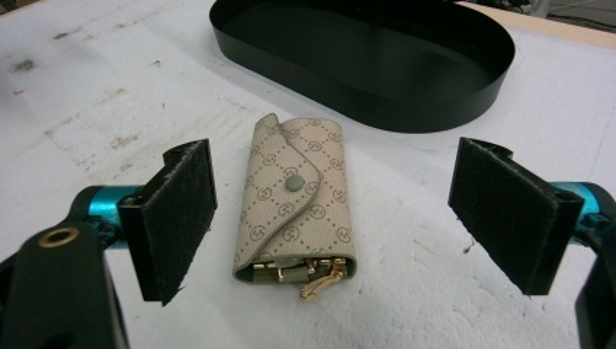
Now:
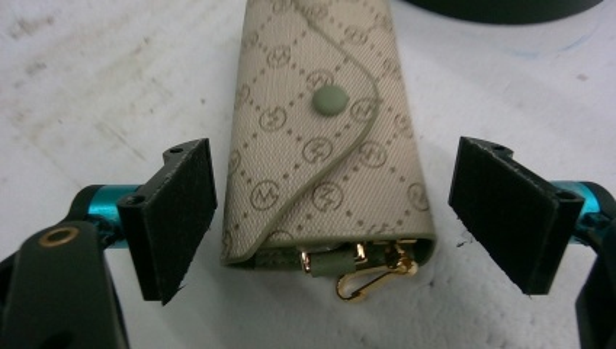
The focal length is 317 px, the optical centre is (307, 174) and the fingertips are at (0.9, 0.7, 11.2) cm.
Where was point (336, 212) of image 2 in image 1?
[295, 242]
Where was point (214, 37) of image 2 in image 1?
[235, 145]
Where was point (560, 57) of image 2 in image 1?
[450, 152]
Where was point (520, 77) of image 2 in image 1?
[424, 165]
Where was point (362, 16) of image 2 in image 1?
[320, 134]
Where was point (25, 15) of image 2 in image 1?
[121, 134]
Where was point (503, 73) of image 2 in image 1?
[414, 163]
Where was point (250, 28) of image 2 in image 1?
[255, 143]
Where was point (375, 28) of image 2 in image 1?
[327, 141]
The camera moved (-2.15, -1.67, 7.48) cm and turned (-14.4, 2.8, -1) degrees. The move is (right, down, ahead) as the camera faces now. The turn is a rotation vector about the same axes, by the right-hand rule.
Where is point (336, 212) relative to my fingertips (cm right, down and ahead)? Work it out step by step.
In image 1: (295, 242)
Lens distortion: small
Corrected for the turn = (295, 242) rotated by (14.4, -2.8, 1) degrees = (279, 161)
Parallax in x = 279 - 336 = -57 px
Pixels from centre = 279 - 307 = -28 px
Depth = (focal length · move right - pixels from centre · move ahead) / parallax = (317 · (-2.15) - (-28) · 7.48) / (-57) = (-681.55 - (-209.44)) / (-57) = -472.11 / (-57) = 8.3 cm
Right of the camera = (x - centre x) · depth / focal length = (336 - 307) · 8.3 / 317 = 0.8 cm
Down from the camera = (y - centre y) · depth / focal length = (212 - 174) · 8.3 / 317 = 1.0 cm
Offset = (right, down, depth) - fingertips = (0.8, 1.0, 8.3) - (0.9, 0.7, 11.2) = (-0.1, 0.3, -2.9) cm
If I closed now, would that point be between the fingertips? maybe
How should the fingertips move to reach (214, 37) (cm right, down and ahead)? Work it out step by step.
In image 1: (235, 145)
Lens distortion: small, but the shift is too small to rely on once the turn is undone
Depth by eye ≈ 14.7 cm
Right of the camera = (x - centre x) · depth / focal length = (214 - 307) · 14.7 / 317 = -4.3 cm
Down from the camera = (y - centre y) · depth / focal length = (37 - 174) · 14.7 / 317 = -6.4 cm
Offset = (right, down, depth) - fingertips = (-4.3, -6.4, 14.7) - (0.9, 0.7, 11.2) = (-5.2, -7.1, 3.5) cm
If I closed now, would that point be between the fingertips? no
